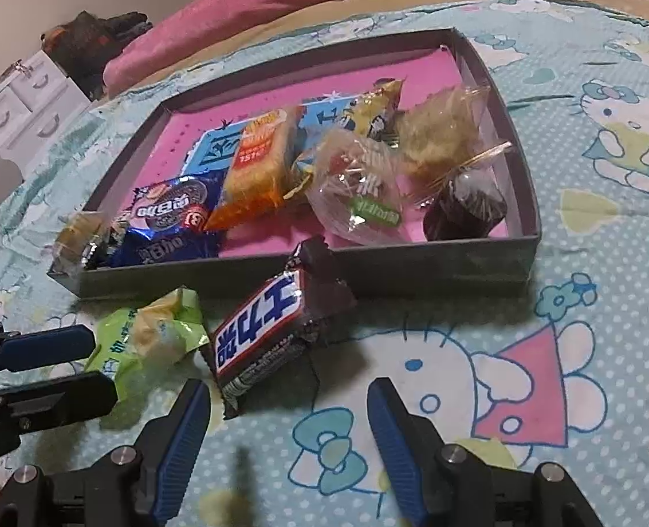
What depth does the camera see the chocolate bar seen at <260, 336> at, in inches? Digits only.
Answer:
4.9
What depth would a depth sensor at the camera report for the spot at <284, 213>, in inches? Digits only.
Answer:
7.6
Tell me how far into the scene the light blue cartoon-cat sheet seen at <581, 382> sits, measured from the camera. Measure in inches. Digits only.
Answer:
3.7
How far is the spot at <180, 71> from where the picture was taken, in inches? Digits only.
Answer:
18.5
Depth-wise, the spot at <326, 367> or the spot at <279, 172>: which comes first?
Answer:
spot at <326, 367>
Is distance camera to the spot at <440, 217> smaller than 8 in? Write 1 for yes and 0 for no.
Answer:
1
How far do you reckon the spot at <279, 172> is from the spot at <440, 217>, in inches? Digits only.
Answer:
3.4
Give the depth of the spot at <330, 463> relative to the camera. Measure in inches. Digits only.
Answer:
4.6
